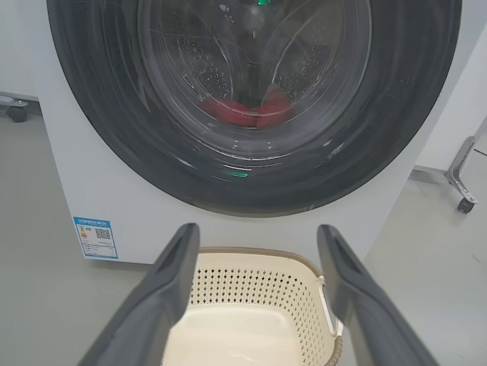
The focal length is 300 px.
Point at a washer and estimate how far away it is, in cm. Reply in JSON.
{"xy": [238, 86], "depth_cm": 46.0}
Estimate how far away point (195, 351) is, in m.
0.48
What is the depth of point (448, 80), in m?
0.40
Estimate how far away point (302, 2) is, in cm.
37.6
